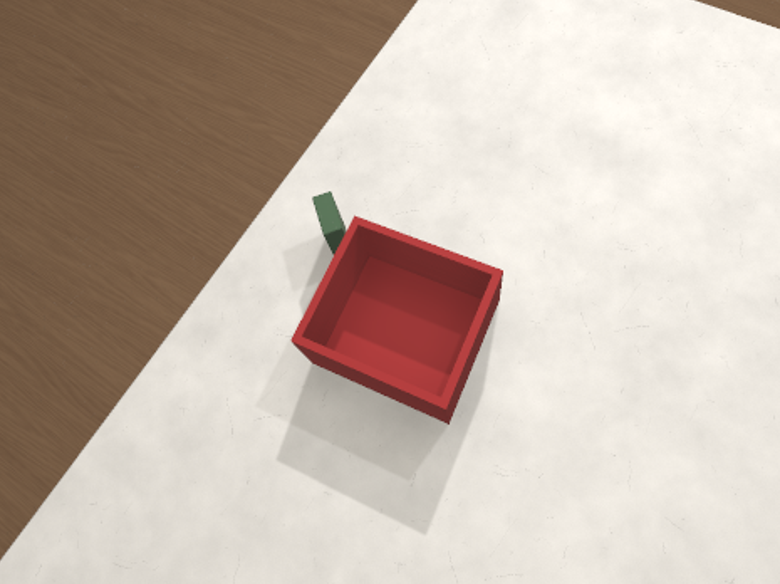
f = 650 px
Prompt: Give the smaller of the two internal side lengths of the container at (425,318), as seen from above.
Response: 10.8 cm

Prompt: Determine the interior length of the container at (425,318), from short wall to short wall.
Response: 12.3 cm

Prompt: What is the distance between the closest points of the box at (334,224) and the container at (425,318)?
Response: 0.6 cm

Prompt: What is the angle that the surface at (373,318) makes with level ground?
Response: 0°

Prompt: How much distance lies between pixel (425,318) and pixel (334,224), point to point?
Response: 12.1 cm

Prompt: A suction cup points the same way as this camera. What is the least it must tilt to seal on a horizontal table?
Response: 20°

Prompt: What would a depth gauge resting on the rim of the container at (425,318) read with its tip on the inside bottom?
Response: 7.2 cm

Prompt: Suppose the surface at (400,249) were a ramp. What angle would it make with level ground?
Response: 89°

